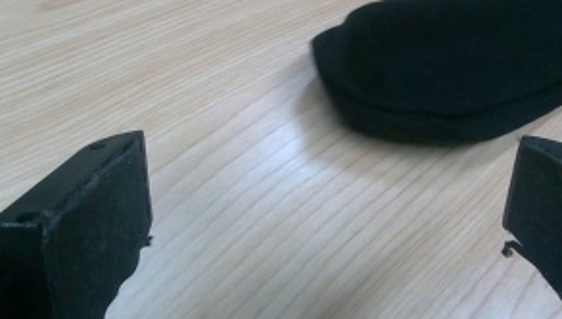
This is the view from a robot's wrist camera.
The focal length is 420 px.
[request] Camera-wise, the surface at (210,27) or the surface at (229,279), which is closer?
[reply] the surface at (229,279)
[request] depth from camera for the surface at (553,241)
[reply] 8 cm
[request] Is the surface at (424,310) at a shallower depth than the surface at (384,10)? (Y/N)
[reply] Y
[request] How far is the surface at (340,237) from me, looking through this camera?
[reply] 15 cm
